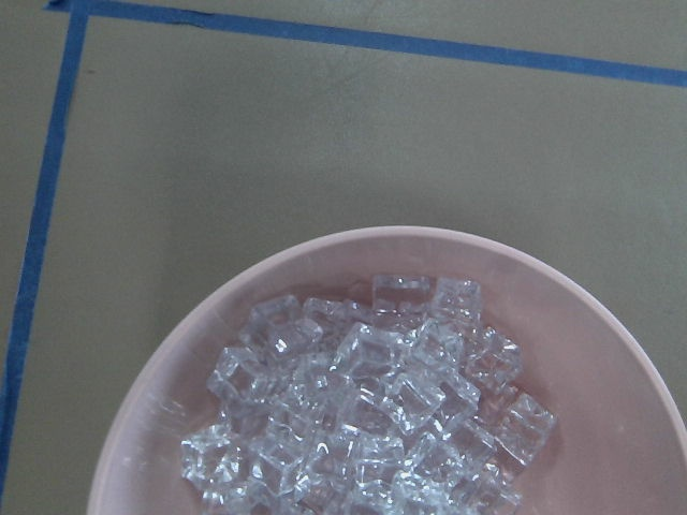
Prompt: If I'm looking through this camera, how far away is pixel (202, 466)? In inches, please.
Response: ~8.1 in

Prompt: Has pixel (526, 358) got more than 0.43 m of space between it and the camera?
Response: no

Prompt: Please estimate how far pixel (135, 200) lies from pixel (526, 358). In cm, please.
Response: ~21.3 cm

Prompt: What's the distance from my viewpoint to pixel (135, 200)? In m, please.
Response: ~0.267 m

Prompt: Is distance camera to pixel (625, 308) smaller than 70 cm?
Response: yes

